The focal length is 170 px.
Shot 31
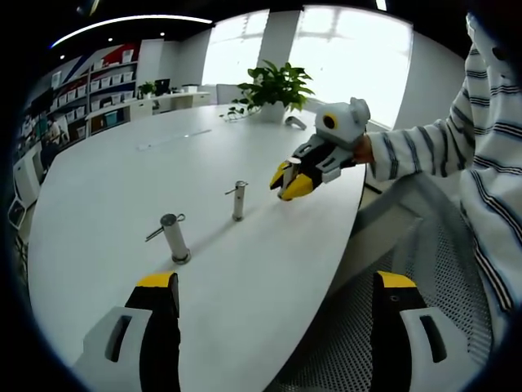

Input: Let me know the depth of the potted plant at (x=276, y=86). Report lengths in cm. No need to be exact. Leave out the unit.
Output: 76
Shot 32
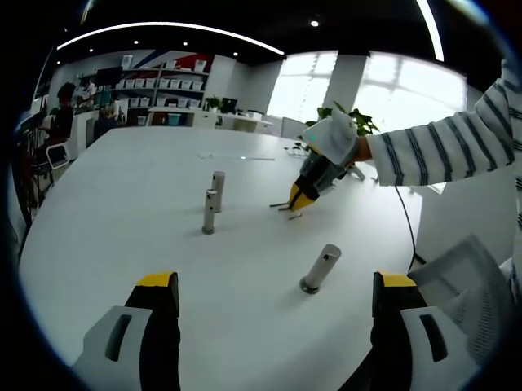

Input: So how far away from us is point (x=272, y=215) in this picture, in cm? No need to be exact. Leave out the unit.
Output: 31
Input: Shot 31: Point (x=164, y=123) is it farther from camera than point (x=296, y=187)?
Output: Yes
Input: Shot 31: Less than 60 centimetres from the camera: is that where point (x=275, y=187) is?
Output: Yes
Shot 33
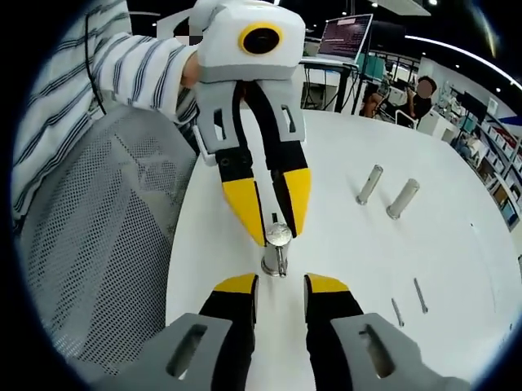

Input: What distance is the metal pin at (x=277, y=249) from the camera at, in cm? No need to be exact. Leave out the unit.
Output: 12
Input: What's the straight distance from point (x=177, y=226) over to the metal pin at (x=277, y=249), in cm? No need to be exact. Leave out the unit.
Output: 14
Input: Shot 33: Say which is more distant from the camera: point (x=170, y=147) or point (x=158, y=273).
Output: point (x=170, y=147)
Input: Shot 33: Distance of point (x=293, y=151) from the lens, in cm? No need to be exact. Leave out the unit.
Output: 12
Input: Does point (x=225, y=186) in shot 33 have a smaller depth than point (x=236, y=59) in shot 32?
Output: Yes
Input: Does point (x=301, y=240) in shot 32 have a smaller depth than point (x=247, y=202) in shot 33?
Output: No
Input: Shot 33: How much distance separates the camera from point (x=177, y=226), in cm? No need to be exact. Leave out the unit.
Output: 19
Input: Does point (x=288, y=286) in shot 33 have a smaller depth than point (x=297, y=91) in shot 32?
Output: Yes
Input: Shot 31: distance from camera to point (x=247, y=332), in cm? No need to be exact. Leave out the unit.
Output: 13
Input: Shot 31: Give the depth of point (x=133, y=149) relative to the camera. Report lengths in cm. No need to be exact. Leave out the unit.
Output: 40
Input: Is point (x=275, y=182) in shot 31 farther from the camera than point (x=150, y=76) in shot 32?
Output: No
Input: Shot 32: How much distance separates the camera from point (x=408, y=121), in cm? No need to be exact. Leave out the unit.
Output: 165
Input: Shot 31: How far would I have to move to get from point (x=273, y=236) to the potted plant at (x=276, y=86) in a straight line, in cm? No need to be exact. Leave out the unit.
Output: 83
